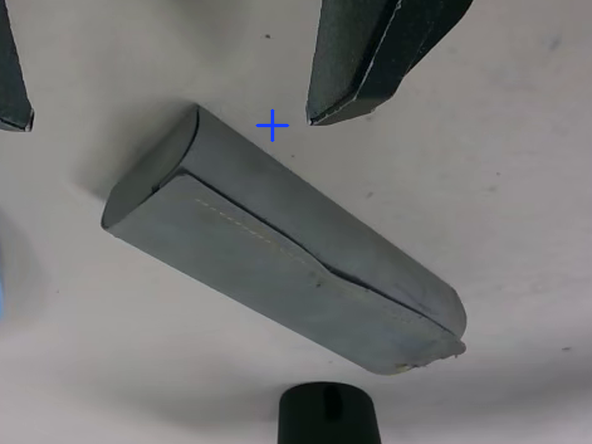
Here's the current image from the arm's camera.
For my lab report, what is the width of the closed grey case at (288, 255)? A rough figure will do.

About 5 cm

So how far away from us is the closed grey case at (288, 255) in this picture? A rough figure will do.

About 17 cm

